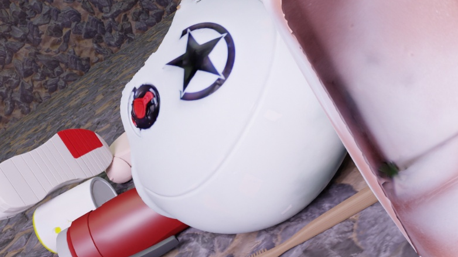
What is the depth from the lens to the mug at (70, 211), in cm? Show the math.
Edge pixels: (39, 240), (104, 178)
Actual size across the line of sight ≈ 13.6 cm
Apparent size = √((104 − 39)² + (240 − 178)²) = 90 px
Focal length ≈ 540 px
Depth = focal length × actual size ÷ apparent size = 540 × 13.6 ÷ 90 = 81.6 cm
